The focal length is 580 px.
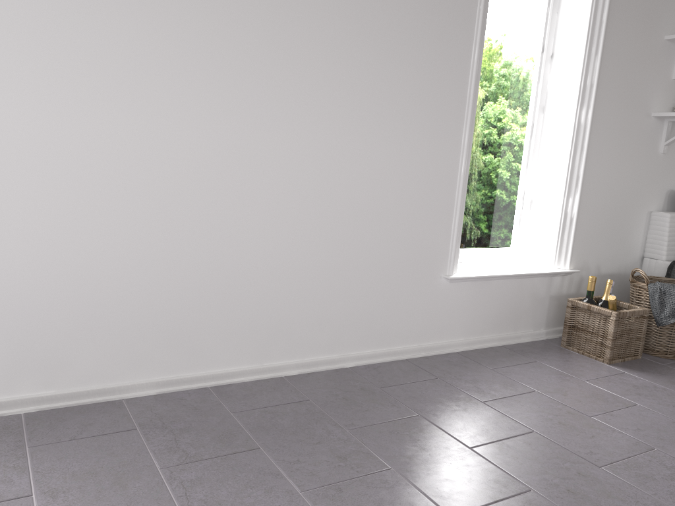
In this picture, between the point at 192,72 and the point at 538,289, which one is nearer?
the point at 192,72

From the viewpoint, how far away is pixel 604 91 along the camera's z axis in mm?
3018

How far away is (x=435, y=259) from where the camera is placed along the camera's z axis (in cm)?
264

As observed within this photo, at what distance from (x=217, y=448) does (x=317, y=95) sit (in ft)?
4.21

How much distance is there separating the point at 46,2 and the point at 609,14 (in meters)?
2.57

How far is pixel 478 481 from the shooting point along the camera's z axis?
167cm

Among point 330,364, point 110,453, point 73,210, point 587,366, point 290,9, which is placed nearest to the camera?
point 110,453

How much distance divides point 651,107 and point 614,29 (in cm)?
54

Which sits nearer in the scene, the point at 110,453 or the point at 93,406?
the point at 110,453

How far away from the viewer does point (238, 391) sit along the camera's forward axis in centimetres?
214

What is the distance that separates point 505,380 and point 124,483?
5.20 feet

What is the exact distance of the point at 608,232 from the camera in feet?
10.7

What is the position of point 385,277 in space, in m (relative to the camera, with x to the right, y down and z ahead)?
(0.21, 0.11, 2.51)

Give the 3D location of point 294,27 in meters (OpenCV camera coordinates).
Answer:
(-0.15, -0.81, 2.09)

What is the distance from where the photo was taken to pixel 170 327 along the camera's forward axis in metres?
2.06

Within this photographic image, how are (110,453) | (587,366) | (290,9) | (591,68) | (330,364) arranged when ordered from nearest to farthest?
(110,453) < (290,9) < (330,364) < (587,366) < (591,68)

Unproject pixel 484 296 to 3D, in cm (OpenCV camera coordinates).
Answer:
(72, 21, 285)

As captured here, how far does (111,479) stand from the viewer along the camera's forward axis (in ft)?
5.01

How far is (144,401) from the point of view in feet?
6.55

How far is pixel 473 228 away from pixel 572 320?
68 centimetres

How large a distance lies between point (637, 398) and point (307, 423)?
4.60 feet

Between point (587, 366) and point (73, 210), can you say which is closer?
point (73, 210)

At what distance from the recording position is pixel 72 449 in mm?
1658
